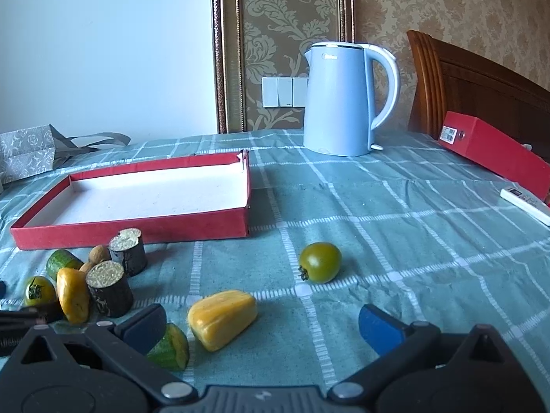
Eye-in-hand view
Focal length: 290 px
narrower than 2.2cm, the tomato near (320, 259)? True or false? False
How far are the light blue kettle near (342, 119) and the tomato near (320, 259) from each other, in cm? 39.4
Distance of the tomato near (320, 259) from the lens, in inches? 9.1
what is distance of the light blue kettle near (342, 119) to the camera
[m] 0.521
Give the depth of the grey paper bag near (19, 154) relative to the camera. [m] 0.516
